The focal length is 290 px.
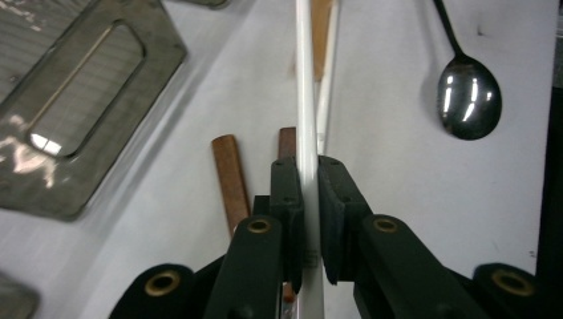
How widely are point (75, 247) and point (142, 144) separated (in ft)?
0.25

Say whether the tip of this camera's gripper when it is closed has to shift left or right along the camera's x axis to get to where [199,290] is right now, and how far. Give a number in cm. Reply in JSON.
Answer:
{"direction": "left", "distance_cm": 2.6}

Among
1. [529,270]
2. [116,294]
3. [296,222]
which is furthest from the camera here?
[116,294]

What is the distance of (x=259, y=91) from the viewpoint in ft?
0.67

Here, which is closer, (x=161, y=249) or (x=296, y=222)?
(x=296, y=222)

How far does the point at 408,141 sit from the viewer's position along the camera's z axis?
6.95 inches

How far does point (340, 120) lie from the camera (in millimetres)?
188

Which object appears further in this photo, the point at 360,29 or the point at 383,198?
the point at 360,29

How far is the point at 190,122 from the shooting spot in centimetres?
20.1

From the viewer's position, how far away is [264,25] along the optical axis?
228 millimetres

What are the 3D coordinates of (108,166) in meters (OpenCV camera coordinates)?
(-0.114, 0.005, 0.189)

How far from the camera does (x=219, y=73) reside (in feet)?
0.70

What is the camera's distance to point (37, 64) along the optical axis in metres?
0.13

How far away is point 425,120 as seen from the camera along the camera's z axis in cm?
18.1

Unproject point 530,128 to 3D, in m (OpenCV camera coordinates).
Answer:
(0.149, -0.019, 0.171)

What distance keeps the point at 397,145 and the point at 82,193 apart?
19.7 centimetres

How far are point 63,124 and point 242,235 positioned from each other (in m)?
0.14

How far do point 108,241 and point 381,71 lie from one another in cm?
20.9

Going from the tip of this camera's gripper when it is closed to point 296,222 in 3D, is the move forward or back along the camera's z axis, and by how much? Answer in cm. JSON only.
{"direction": "back", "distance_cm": 4.1}

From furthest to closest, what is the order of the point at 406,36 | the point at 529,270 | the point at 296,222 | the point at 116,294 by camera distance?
the point at 406,36 > the point at 116,294 > the point at 529,270 > the point at 296,222

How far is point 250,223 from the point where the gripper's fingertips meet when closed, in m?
0.05

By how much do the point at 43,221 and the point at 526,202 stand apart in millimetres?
290

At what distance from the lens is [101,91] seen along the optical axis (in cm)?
16.5

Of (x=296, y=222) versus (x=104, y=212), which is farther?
(x=104, y=212)

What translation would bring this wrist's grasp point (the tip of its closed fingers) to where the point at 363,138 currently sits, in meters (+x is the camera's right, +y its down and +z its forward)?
(0.042, -0.021, 0.067)

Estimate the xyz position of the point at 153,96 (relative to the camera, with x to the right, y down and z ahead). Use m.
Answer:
(-0.091, -0.045, 0.205)

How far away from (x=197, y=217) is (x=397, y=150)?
12.8 centimetres
